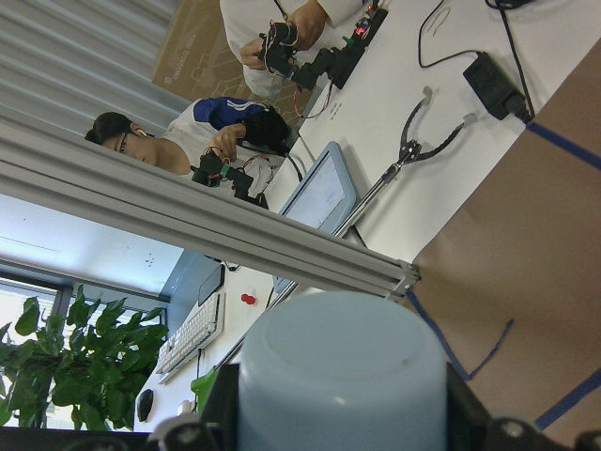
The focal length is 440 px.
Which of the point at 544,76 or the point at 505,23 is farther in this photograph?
the point at 505,23

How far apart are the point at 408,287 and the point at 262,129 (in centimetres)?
101.1

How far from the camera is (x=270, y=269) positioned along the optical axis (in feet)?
1.579

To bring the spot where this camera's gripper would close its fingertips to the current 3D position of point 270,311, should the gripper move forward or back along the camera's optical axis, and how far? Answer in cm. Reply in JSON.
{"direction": "back", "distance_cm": 2.6}

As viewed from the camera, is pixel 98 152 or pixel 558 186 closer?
pixel 98 152

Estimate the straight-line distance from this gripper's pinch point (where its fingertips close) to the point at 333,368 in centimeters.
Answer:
5.8

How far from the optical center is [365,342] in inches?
4.62

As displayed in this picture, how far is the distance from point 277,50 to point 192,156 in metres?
0.563

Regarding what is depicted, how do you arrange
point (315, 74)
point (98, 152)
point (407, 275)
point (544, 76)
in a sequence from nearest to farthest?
point (98, 152) → point (407, 275) → point (544, 76) → point (315, 74)

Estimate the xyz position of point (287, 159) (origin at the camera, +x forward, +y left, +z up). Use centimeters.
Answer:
(118.7, 4.0, 18.0)

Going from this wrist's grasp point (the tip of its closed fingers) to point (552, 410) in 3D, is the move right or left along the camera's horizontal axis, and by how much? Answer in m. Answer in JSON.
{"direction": "right", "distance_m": 0.209}

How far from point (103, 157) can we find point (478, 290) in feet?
1.320

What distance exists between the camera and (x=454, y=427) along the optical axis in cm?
12.8

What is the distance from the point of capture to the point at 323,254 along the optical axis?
0.492m

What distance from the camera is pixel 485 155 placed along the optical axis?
62.9 centimetres

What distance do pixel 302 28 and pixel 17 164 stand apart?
0.905 m

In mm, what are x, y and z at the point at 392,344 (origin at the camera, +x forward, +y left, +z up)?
(117, -24, -32)

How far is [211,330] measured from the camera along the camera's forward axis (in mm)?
1182

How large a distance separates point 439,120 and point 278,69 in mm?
481

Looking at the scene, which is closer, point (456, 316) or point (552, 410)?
point (552, 410)

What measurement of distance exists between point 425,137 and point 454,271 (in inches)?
12.21

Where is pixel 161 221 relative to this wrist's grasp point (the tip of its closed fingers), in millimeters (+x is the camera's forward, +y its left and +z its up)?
(253, 145, 62)

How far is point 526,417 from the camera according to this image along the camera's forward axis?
15.73 inches

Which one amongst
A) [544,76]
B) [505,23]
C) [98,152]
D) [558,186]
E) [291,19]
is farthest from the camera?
[291,19]

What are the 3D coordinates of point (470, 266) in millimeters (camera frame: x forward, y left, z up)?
(502, -192, -47)

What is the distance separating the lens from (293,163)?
1.100 meters

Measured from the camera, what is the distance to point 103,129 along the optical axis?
1.299 meters
